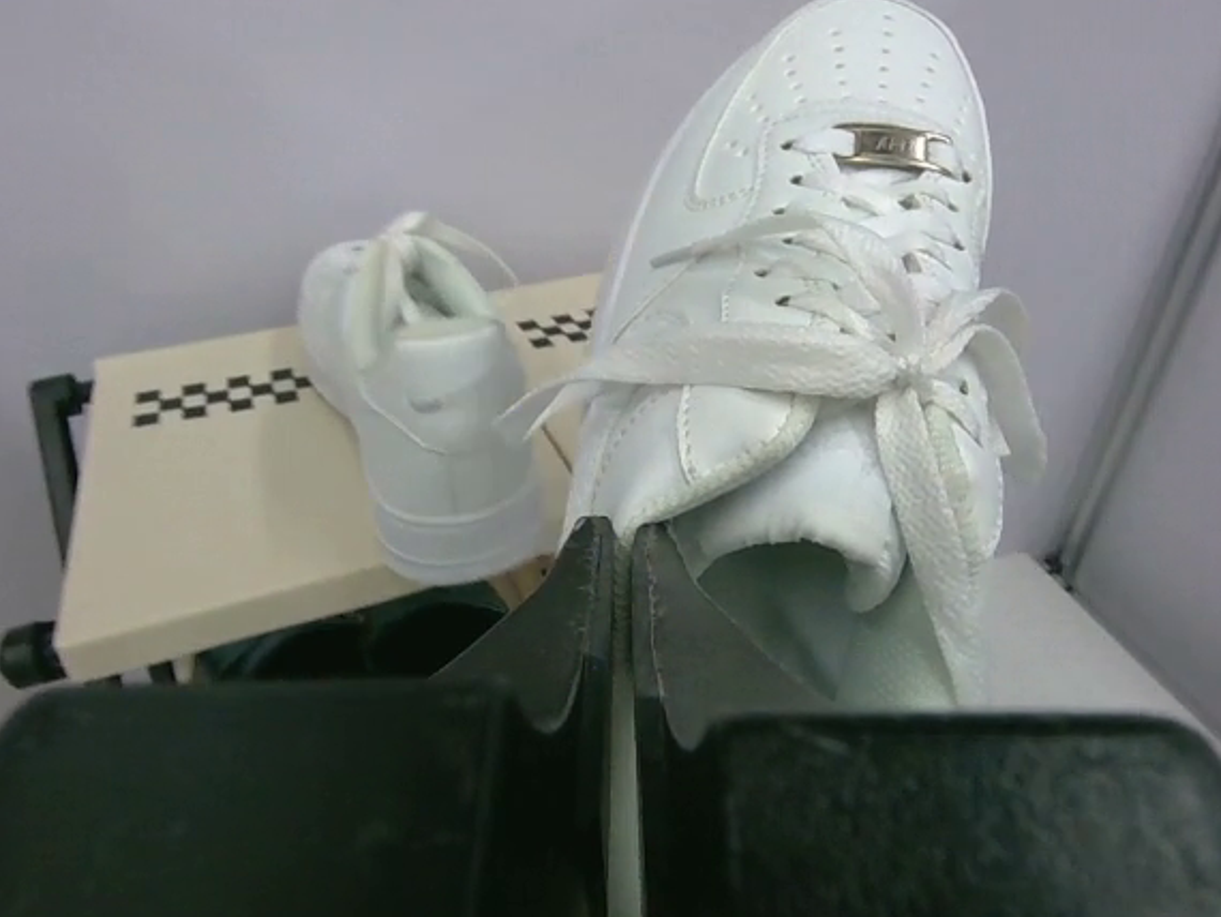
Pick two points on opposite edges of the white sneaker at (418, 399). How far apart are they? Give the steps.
True size ≈ 16.7 cm
Edges: (394, 221), (444, 584)
Apparent size = √((444 - 394)² + (584 - 221)²) = 366 px
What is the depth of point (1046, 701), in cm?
3.3
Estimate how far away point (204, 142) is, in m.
0.51
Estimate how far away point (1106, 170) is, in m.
0.73
